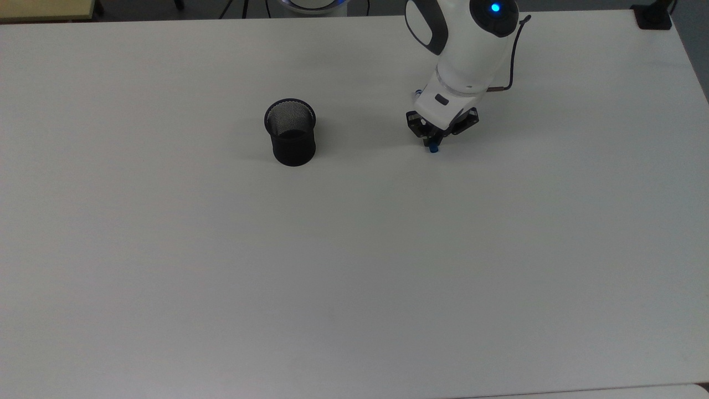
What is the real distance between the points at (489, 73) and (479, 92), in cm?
5.2
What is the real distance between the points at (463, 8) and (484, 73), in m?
0.095
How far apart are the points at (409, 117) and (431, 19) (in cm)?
21.9
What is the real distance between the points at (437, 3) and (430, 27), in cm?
3.3
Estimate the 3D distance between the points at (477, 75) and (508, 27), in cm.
7.9
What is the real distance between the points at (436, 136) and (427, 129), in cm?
4.7
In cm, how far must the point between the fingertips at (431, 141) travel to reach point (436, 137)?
1.4
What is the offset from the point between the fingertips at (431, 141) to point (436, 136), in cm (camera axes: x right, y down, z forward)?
0.9, -0.8, -1.0
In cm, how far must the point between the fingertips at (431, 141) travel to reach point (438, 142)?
1.9
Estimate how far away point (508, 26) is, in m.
0.638
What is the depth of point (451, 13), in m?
0.668
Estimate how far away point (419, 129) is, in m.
0.894
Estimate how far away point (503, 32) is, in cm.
63.7
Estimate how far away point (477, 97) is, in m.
0.757
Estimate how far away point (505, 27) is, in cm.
63.7
